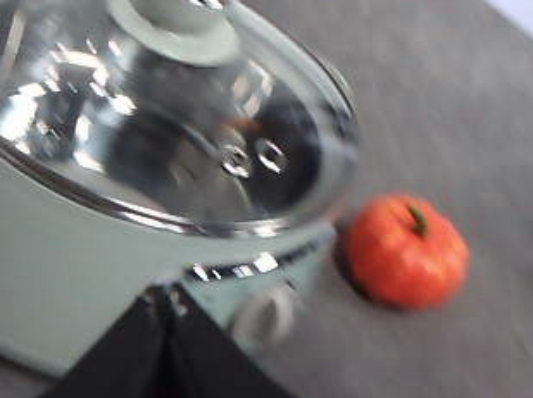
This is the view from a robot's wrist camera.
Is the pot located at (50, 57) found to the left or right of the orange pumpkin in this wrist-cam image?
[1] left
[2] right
1
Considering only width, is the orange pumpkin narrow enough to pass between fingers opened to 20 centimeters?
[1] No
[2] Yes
2
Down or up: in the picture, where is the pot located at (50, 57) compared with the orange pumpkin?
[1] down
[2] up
2
